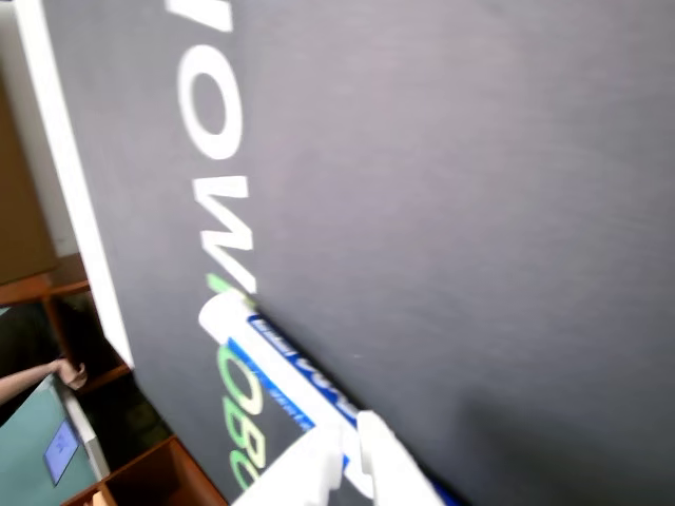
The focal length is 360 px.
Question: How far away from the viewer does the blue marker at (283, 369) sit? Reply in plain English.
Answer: That's 13.0 cm.

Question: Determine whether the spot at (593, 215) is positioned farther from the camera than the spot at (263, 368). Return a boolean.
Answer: false

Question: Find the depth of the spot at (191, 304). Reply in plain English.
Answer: Its depth is about 20.7 cm.

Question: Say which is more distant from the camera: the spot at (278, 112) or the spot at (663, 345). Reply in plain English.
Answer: The spot at (278, 112) lies farther out.

